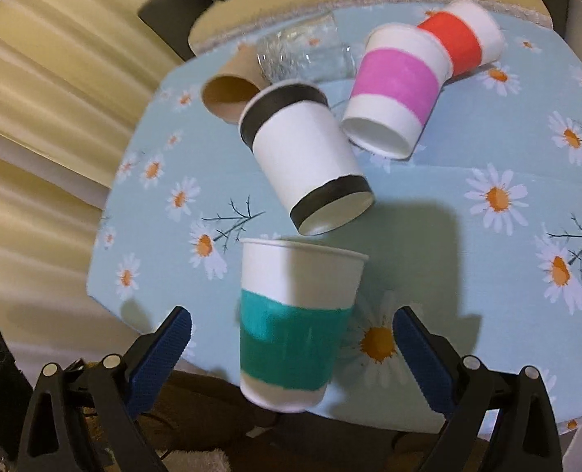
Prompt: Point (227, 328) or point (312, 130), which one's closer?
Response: point (312, 130)

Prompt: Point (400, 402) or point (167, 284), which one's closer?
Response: point (400, 402)

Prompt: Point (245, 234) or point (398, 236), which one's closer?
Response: point (398, 236)

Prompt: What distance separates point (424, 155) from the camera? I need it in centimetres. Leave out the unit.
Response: 16.6

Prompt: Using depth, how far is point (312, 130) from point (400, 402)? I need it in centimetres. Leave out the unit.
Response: 18.2

